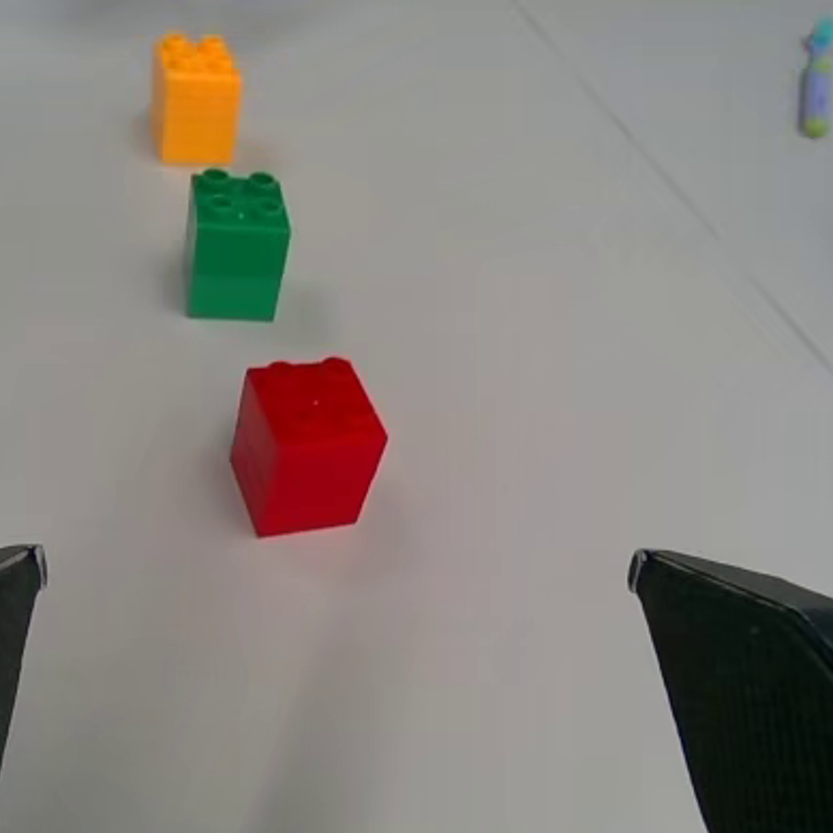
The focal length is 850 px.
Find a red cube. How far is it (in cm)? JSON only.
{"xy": [307, 437], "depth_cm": 21.5}
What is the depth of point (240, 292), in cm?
28.8
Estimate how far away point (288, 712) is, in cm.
20.6
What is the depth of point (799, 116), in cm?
52.0
